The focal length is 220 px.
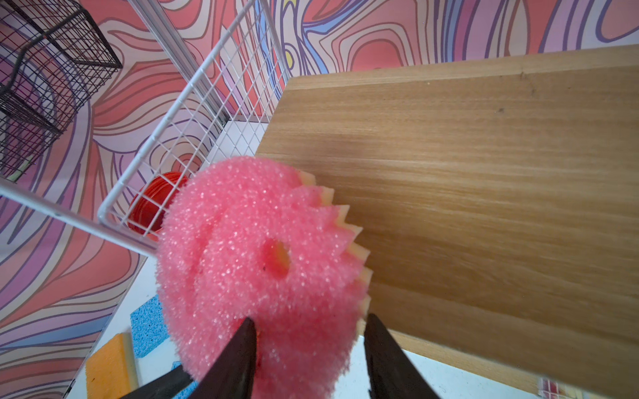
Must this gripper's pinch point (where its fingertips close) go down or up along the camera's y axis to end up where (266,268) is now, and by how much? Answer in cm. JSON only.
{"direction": "up", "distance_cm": 2.5}

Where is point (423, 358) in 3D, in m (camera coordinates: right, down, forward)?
(0.152, 0.196, 0.291)

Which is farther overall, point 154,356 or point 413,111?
point 154,356

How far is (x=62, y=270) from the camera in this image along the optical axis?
41.5 centimetres

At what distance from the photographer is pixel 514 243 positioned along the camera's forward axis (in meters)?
0.109

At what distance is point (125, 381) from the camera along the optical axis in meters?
0.360

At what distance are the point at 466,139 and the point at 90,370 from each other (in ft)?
2.009

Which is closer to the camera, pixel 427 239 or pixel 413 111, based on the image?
pixel 427 239

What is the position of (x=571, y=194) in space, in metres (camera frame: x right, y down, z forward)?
(0.133, -0.002, 0.112)

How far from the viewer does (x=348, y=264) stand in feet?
0.250

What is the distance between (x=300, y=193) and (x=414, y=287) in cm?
7.7

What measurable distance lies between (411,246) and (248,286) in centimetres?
8.7

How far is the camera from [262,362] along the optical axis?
0.085 meters

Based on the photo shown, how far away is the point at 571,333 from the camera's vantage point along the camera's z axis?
89mm

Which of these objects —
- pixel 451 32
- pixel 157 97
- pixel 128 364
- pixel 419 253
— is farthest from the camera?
pixel 157 97

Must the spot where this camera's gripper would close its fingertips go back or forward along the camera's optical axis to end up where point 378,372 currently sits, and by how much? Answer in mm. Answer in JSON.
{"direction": "back", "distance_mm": 19}

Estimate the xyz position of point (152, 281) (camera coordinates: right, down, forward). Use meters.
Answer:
(-0.314, 0.158, 0.456)

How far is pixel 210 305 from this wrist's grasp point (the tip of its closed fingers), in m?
0.041

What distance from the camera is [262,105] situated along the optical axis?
55.6 cm

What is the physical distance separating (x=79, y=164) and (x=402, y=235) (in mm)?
560

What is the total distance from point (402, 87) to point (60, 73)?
515 millimetres

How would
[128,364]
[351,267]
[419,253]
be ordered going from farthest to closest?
[128,364] → [419,253] → [351,267]

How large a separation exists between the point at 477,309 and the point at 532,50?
0.423m

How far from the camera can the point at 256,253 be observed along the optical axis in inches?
3.41

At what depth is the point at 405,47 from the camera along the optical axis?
14.92 inches

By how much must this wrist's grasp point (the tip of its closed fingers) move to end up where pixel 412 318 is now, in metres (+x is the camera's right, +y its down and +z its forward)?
(0.051, 0.003, 0.012)

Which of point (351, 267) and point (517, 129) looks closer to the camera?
point (351, 267)
